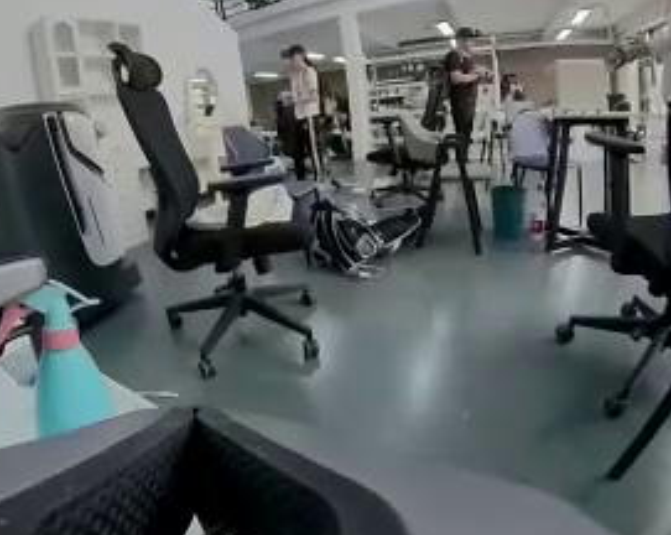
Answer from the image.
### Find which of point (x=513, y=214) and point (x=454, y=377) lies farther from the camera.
point (x=513, y=214)

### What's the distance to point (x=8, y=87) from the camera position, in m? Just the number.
1.61

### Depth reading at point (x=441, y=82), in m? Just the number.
2.89

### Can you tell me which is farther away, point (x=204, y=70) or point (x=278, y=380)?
point (x=204, y=70)

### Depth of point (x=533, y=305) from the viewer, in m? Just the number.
1.69

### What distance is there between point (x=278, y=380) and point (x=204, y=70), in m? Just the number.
3.71

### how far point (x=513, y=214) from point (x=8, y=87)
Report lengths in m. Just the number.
3.34

